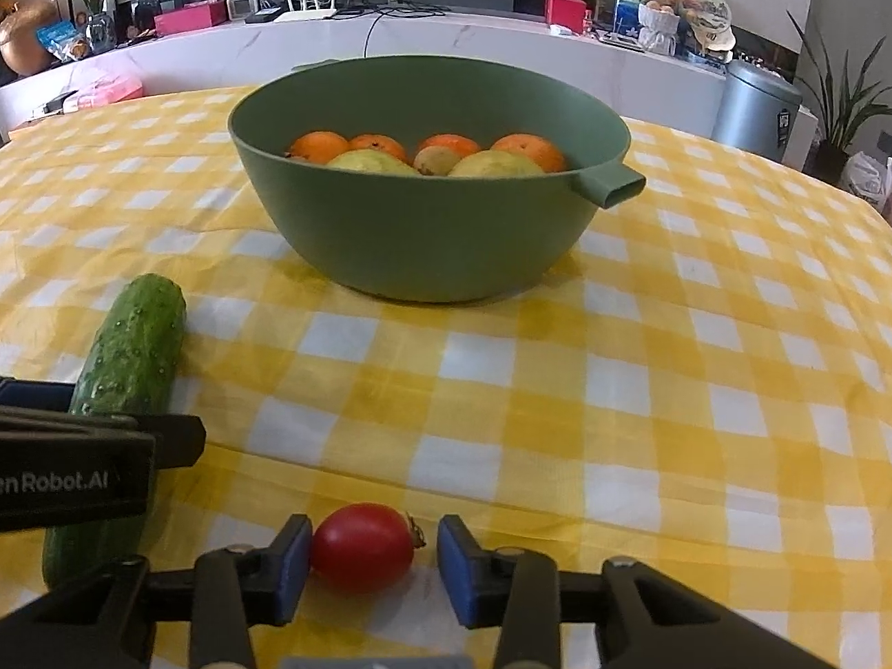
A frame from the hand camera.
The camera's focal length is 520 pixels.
(1) The cucumber stays where it is. Does the green bowl at (382,234) need to be moved left or right to reach it?
Solution: Left
(2) To end up at the small red tomato at (363,548), does the green bowl at (382,234) have to move farther from the camera or closer to it?
Solution: Closer
(3) Picture-wise, is the cucumber up or down from the grey bin at (757,113)?
Solution: Down
(4) Is the grey bin at (757,113) positioned nearer to the camera than the green bowl at (382,234), or farther away from it? Answer with closer or farther.
Solution: Farther
(5) To get to the small red tomato at (363,548), does the cucumber need to travel up or down in the frame?
Solution: Down
(6) To bring the green bowl at (382,234) to the grey bin at (757,113), is the motion to the right or to the left in the image?
Solution: Right
(7) What depth direction, closer to the camera or farther from it, takes the grey bin at (757,113) to the cucumber?
Solution: Closer
(8) From the camera's view, to reach the small red tomato at (363,548), which way must the grey bin at (757,113) travel horizontally?
Solution: Left
